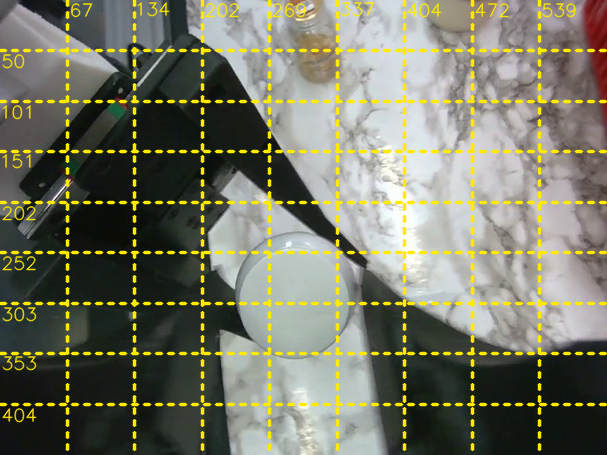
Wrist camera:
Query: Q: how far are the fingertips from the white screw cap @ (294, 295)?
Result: 20 mm
